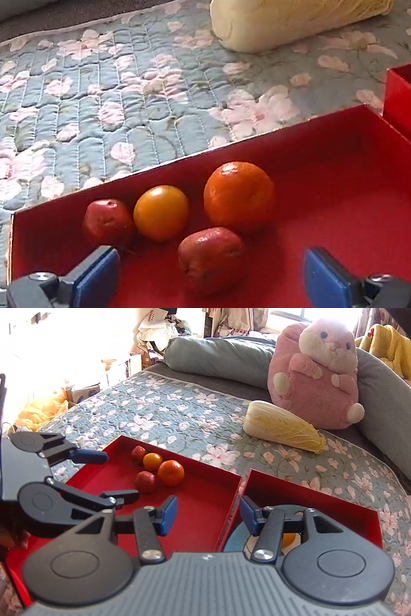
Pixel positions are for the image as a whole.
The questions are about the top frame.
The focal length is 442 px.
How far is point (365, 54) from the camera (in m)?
0.390
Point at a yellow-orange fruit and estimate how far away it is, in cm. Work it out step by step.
Location: (161, 212)
Opposite edges: (161, 185), (161, 242)
Apparent size = 242 - 185 = 57 px
Actual size ≈ 3.2 cm
Depth = focal length · actual size / apparent size = 442 · 3.2 / 57 = 24.8 cm
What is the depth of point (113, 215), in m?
0.240
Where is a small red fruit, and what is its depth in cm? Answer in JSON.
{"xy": [108, 222], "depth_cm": 23.7}
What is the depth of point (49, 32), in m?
0.526
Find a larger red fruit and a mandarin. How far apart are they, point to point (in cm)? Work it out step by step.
Larger red fruit: pixel (213, 259), depth ≈ 21.1 cm
Mandarin: pixel (239, 188), depth ≈ 23.6 cm
Difference across the image ≈ 3.6 cm
Depth difference = 23.6 - 21.1 = 2.5 cm
Total distance = √(difference across the image² + depth difference²) = √(3.6² + 2.5²) = 4.4 cm
